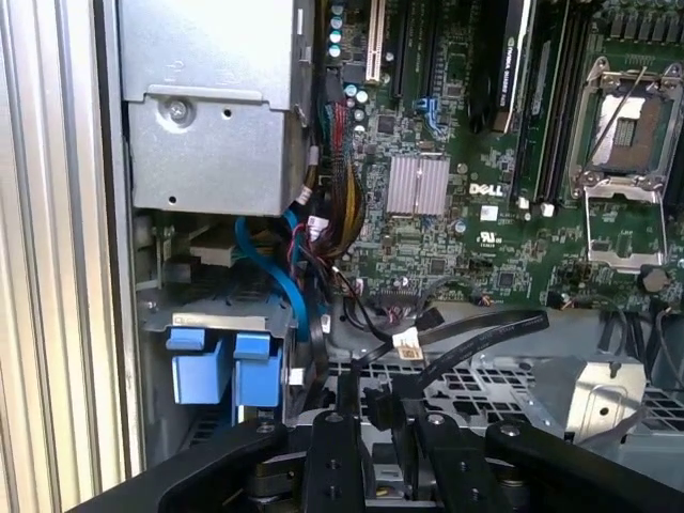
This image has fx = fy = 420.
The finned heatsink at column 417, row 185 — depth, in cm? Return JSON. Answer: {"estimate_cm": 31.1}
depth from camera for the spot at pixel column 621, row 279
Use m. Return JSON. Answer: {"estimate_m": 0.343}
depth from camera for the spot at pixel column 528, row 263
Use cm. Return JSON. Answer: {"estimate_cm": 33.7}
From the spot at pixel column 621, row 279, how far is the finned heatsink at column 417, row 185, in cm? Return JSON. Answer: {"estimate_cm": 19.0}
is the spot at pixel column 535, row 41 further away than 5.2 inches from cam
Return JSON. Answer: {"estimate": true}
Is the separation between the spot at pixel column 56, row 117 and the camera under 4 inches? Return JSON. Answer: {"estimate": false}
